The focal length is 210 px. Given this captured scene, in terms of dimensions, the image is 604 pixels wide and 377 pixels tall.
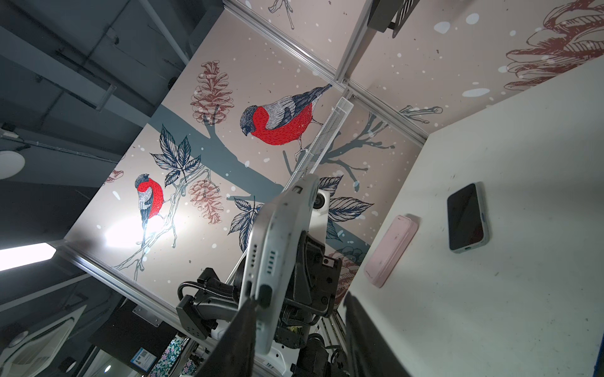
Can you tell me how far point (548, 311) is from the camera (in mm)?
266

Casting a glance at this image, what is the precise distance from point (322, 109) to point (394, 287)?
0.637 m

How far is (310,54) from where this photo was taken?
83.5 centimetres

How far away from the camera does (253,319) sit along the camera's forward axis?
85 millimetres

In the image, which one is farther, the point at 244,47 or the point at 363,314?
the point at 244,47

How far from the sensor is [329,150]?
858mm

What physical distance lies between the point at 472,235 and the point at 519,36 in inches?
15.86

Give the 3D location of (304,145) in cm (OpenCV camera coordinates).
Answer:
(1.7, -15.3, 84.9)

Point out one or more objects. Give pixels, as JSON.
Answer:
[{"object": "pale grey case", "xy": [277, 248]}]

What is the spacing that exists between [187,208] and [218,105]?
389mm

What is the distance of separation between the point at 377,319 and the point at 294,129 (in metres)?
0.650

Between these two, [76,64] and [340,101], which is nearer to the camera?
[340,101]

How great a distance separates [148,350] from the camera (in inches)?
30.38

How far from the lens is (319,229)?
0.956 feet

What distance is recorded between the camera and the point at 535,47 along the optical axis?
44.1 cm

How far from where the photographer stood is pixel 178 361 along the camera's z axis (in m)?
0.880

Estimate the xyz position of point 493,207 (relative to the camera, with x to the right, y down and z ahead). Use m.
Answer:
(0.376, 0.038, 0.413)

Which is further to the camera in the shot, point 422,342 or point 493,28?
point 493,28
